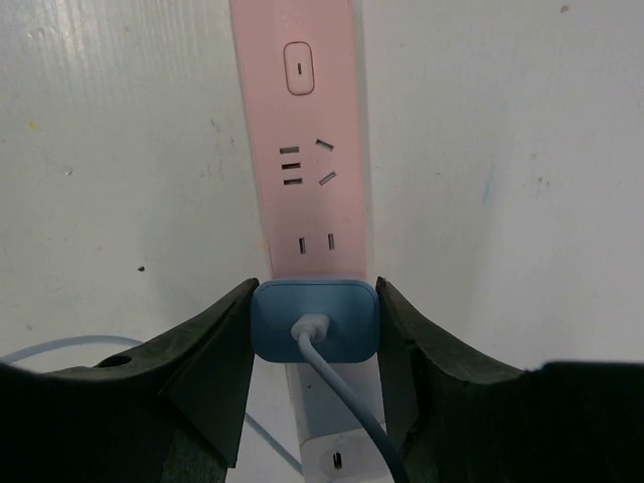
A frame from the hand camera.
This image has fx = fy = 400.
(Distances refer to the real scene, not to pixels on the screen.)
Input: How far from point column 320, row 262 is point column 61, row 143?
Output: 11.9 centimetres
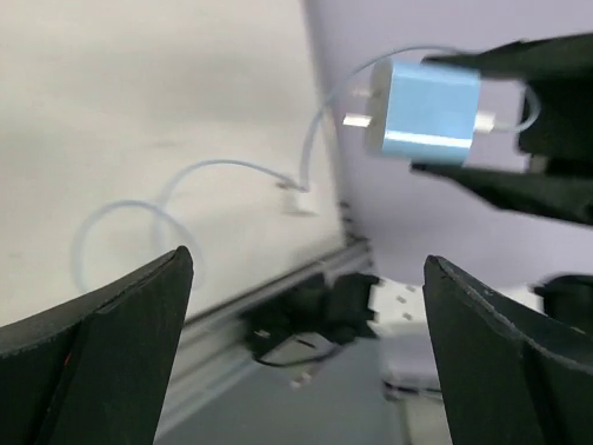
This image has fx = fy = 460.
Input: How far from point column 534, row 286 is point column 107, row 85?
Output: 51.0 centimetres
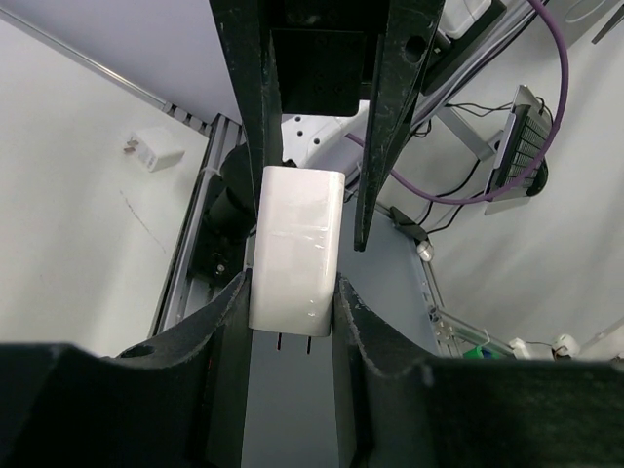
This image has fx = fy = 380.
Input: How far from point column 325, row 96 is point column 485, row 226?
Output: 93.4 centimetres
